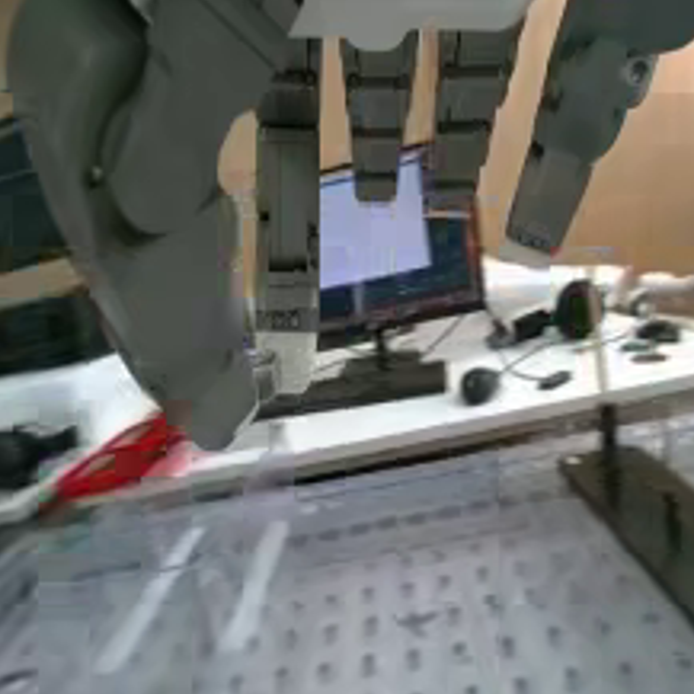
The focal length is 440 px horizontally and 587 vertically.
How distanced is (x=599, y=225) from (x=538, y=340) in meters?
1.771

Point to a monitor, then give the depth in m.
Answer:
(369, 247), 1.051 m

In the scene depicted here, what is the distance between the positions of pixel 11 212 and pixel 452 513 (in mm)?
1406

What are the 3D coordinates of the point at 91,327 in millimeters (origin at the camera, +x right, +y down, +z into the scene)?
(-636, -36, 1087)

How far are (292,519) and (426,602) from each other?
15.4 cm

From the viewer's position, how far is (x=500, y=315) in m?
1.086

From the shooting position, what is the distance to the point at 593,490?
12.22 inches

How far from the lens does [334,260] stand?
106.8 centimetres

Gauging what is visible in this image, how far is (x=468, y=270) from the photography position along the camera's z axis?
1007mm

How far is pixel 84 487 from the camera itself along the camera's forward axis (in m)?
0.712

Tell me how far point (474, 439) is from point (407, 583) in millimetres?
461

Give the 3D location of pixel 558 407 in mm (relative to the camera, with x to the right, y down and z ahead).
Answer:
(335, 73, 690)

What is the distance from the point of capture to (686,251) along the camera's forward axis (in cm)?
243.3

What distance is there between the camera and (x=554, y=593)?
0.819 ft

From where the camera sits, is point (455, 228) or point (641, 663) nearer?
point (641, 663)

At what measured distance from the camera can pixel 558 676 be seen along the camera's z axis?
205 millimetres

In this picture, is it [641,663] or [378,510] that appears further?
[378,510]

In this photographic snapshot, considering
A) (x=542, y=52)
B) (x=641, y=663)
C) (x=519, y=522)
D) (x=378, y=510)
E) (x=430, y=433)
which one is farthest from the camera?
(x=542, y=52)
